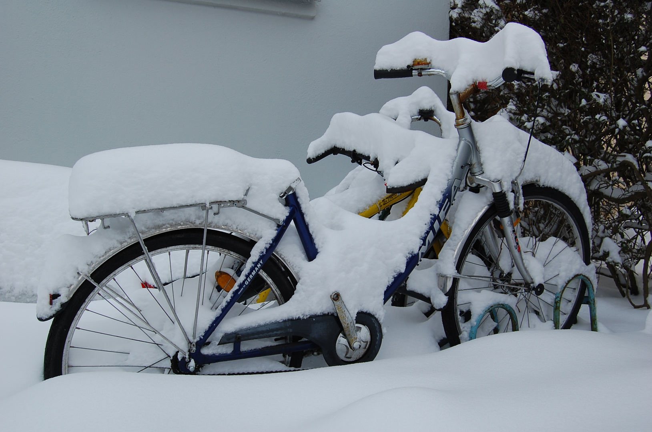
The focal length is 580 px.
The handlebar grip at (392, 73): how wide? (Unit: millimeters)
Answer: About 28mm across.
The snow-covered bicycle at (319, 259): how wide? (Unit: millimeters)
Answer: About 639mm across.
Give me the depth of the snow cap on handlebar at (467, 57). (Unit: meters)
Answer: 1.787m or so.
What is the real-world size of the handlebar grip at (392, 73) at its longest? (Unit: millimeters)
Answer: That's around 123mm.
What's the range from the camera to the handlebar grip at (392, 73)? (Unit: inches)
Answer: The camera is 74.3in from the handlebar grip at (392, 73).
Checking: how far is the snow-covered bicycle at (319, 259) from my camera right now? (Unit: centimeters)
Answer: About 166.3cm.
